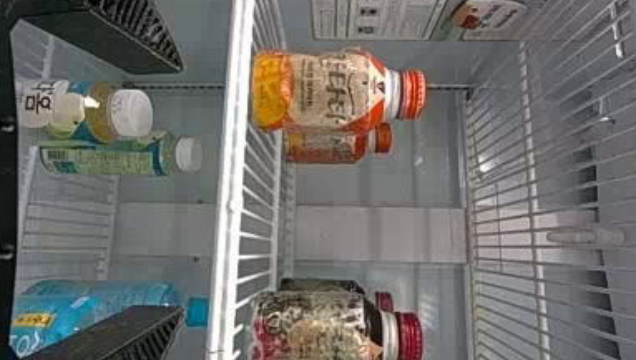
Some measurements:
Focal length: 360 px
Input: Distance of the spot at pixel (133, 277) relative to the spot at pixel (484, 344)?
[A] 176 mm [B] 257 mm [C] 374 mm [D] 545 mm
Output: D
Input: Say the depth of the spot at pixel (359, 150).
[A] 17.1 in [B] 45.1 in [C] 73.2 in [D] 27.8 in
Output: A
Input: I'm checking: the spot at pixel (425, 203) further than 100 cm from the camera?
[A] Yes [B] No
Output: B
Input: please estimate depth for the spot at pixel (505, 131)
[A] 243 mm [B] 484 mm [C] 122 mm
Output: B
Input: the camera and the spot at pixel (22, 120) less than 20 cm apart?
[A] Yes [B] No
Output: B
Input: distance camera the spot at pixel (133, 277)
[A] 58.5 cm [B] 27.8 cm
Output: A
